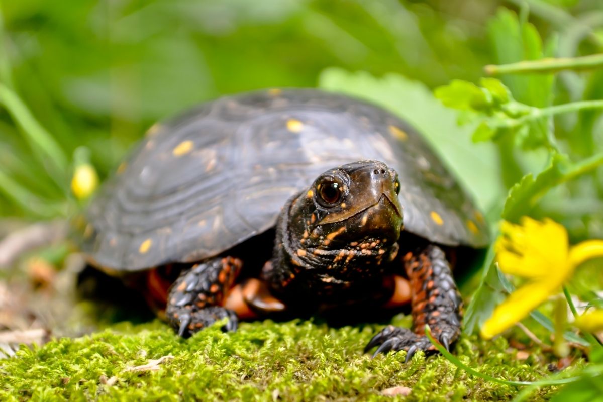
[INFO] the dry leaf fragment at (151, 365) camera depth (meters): 0.137
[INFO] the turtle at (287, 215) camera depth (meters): 0.162
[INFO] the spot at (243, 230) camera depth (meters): 0.165
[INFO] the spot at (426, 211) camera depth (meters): 0.170
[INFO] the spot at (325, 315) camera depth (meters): 0.168
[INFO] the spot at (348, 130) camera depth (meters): 0.182
